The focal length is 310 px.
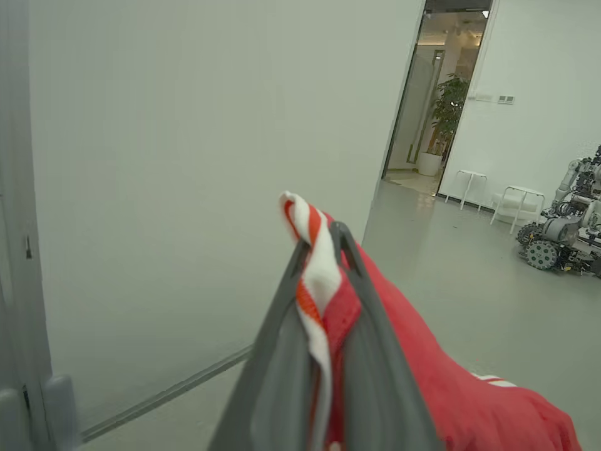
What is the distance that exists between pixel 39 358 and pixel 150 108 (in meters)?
0.442

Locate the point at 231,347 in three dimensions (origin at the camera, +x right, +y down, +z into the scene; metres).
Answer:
(-0.179, 0.316, 0.811)

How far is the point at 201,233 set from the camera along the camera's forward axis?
2.106 ft

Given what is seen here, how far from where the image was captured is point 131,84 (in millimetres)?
472

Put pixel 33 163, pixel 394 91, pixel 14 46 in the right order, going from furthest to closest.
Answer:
1. pixel 394 91
2. pixel 33 163
3. pixel 14 46

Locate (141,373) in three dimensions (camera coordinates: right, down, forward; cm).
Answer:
(-32.4, 30.3, 64.0)

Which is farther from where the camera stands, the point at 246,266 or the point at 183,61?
the point at 246,266

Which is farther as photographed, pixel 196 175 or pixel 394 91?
pixel 394 91

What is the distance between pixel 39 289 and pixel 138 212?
0.589 feet

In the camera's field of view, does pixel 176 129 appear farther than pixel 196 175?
No

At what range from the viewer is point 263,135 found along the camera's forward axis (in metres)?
0.683

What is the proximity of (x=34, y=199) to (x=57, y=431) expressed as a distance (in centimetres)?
41.5

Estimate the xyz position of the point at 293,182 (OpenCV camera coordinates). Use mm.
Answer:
(-18, -112, 797)

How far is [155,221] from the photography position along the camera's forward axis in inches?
22.22

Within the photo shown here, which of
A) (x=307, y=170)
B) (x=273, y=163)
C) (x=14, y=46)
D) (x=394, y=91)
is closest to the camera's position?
(x=14, y=46)

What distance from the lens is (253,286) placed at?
803mm

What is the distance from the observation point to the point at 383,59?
0.925 meters

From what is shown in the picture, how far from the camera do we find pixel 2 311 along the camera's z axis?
1.476 ft

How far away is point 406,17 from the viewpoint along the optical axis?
91.9 centimetres

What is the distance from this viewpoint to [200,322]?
28.00 inches

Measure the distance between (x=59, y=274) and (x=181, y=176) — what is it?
0.797 ft

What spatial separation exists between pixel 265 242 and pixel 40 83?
517 mm

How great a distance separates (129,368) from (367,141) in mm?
873
